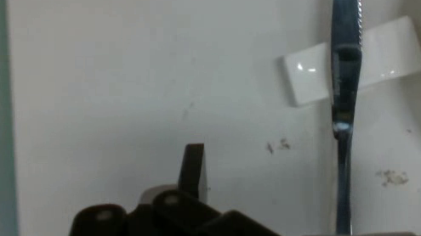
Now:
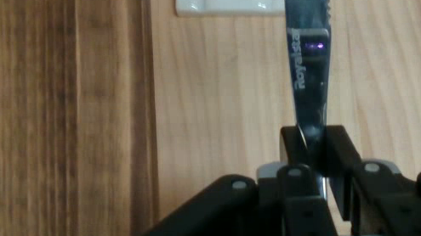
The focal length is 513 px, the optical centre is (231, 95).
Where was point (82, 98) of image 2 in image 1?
out of view
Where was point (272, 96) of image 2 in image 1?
out of view
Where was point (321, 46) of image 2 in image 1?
moved
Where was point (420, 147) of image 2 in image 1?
out of view
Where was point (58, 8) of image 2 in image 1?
out of view
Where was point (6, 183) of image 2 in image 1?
out of view
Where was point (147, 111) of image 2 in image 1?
out of view
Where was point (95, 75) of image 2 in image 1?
out of view
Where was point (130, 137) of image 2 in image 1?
out of view
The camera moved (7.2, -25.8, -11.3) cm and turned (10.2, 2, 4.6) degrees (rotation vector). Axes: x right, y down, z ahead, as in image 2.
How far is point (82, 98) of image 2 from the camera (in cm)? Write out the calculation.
In image 1: out of view, so can't triangulate
Depth by eye ≈ 34.6 cm
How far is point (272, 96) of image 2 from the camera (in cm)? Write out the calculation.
In image 1: out of view, so can't triangulate
Depth by eye ≈ 43.5 cm
